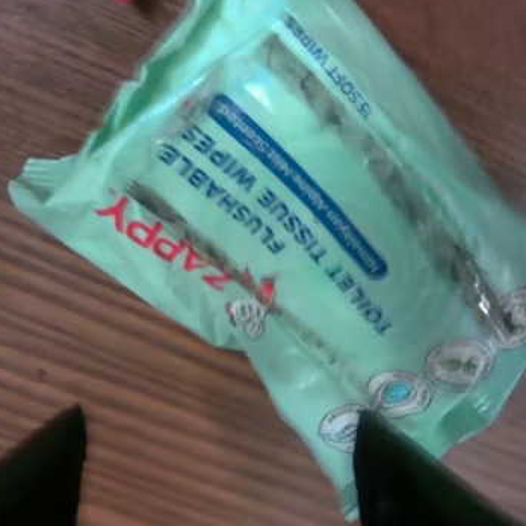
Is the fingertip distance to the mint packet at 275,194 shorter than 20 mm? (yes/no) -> no
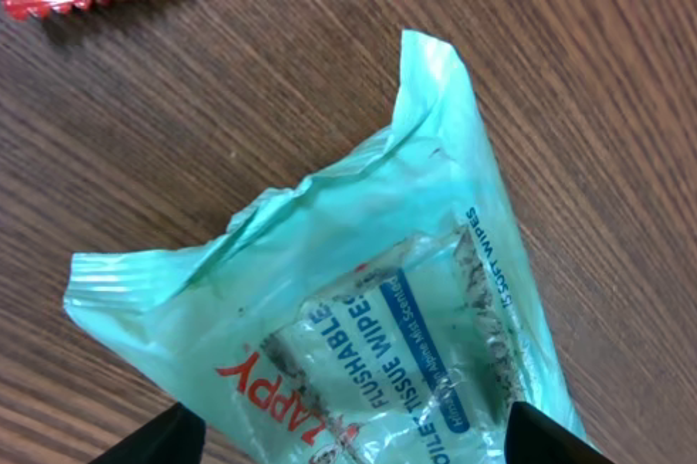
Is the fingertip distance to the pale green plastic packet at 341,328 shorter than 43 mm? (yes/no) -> yes
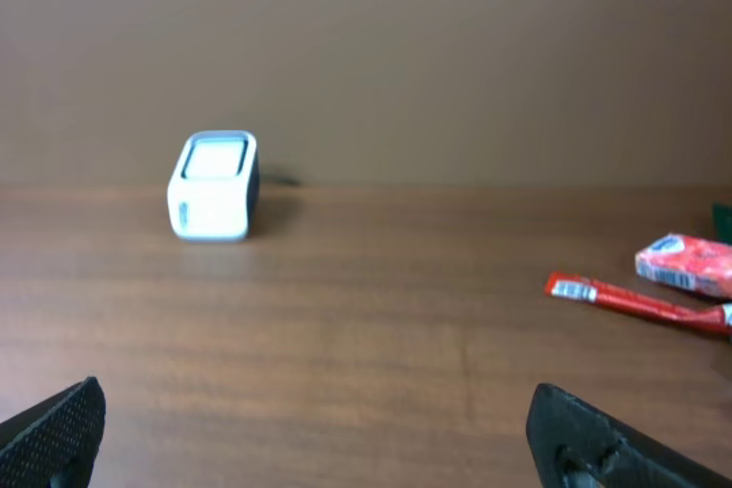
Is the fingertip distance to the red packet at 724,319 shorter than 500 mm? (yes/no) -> yes
